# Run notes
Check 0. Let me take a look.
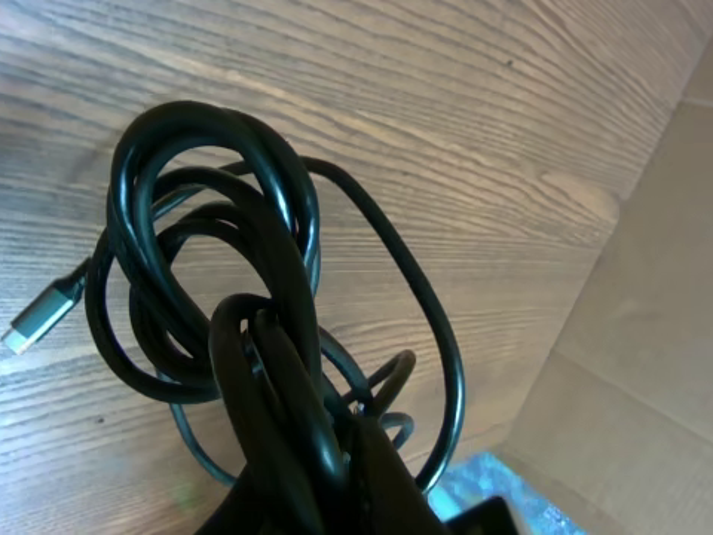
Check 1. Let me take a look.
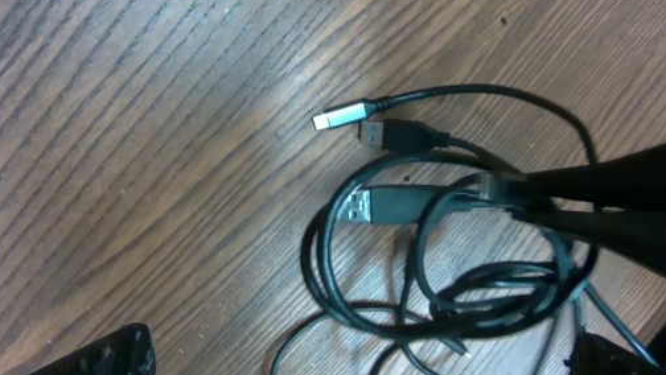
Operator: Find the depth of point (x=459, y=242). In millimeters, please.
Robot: 271 millimeters
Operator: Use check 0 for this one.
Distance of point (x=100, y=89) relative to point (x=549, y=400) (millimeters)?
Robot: 745 millimeters
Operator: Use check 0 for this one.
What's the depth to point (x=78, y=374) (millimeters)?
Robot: 269 millimeters
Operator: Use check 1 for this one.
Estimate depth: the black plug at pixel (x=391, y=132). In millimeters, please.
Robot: 241 millimeters
